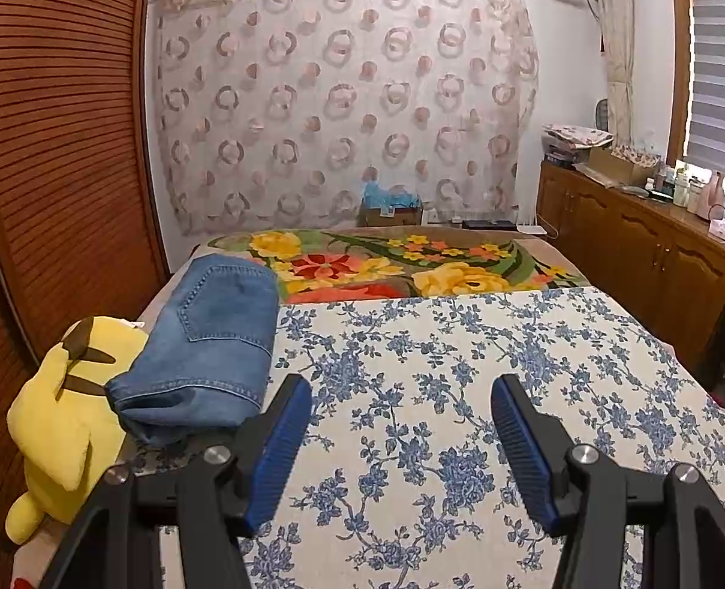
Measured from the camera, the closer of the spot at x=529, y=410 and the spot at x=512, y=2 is the spot at x=529, y=410.
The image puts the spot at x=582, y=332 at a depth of 0.45 m.
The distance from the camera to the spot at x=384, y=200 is 2.08 m.
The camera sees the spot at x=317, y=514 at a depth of 0.26 m.
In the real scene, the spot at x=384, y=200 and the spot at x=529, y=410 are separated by 2.07 m, point to point.
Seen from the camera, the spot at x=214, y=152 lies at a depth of 1.95 m.
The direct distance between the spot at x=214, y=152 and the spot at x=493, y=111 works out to 1.67 m.
